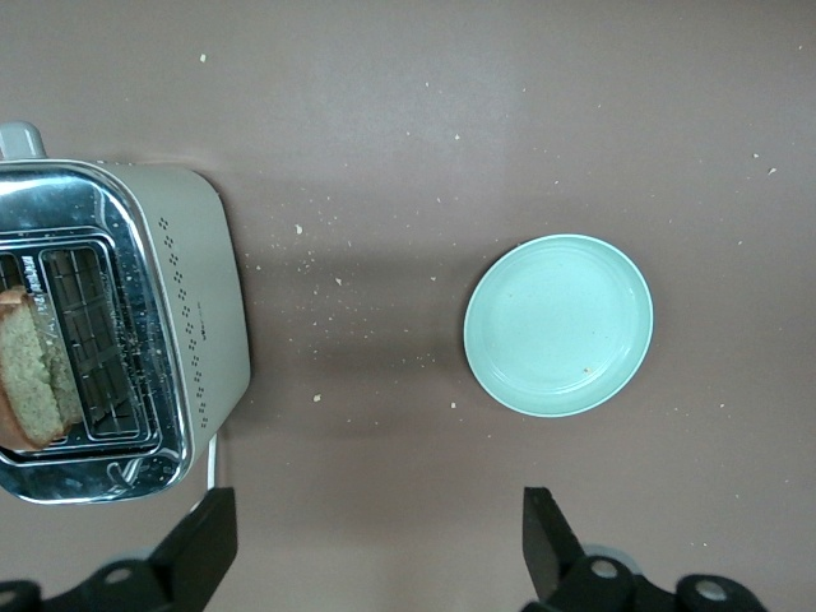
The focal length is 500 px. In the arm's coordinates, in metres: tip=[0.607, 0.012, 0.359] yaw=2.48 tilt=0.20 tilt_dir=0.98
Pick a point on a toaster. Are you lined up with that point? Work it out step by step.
Toaster: pixel (198, 287)
Going straight down, the gripper lands at: (396, 272)
Offset right in the image ≈ -0.156 m
Offset up in the image ≈ 0.017 m (measured in the arm's xy plane; from this camera angle, the point appears below the landing spot)
Image right, in the arm's axes = (cos(yaw), sin(yaw)) = (cos(2.48), sin(2.48)) = (-0.789, 0.614)
Image up, in the arm's axes = (-sin(yaw), cos(yaw)) = (-0.614, -0.789)
Move = offset right × image right + offset up × image up = -0.156 × (-0.789, 0.614) + 0.017 × (-0.614, -0.789) = (0.113, -0.109) m
New position = tip + move = (0.607, 0.012) + (0.113, -0.109) = (0.720, -0.097) m
Length of the move = √(0.113² + (-0.109)²) = 0.157 m
Lined up (within 0.02 m)? 0.157 ≥ 0.02, so no
